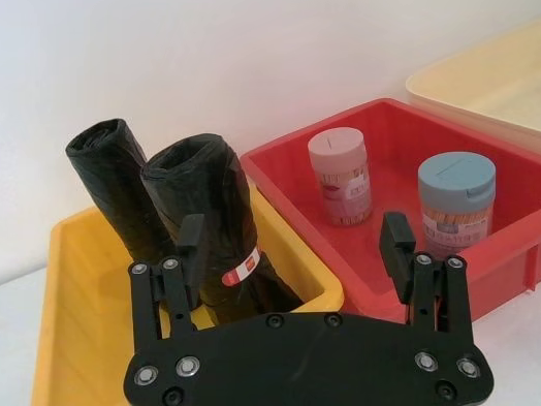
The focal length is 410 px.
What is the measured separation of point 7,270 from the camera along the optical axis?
0.445 m

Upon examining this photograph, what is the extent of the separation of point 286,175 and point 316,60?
0.466 feet

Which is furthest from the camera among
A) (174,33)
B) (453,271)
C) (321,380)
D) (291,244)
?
(174,33)

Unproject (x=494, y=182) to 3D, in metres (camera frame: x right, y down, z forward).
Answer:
(0.157, -0.015, 0.280)

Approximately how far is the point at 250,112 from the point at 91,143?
216mm

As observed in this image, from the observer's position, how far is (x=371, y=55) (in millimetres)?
499

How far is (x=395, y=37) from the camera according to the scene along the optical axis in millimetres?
505

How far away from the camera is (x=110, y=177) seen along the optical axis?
274 mm

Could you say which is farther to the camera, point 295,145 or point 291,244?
point 295,145

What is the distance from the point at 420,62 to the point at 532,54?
164 mm

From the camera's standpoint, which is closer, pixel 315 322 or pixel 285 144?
pixel 315 322

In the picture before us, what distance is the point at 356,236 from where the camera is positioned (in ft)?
1.295

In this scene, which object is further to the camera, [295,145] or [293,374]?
[295,145]

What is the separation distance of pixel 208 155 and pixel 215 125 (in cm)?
25.0

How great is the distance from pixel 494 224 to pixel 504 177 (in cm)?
4.6

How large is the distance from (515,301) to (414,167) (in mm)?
188

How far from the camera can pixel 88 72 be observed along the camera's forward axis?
1.225 ft

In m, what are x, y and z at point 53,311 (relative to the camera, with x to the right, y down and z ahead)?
(-0.154, 0.077, 0.293)

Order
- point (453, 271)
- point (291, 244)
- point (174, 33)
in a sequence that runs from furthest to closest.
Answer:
point (174, 33) > point (291, 244) > point (453, 271)

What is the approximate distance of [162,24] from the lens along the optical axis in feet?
1.260

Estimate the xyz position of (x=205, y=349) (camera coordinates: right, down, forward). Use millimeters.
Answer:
(-18, 40, 113)

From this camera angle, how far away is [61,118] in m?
0.380

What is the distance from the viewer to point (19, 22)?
337 millimetres
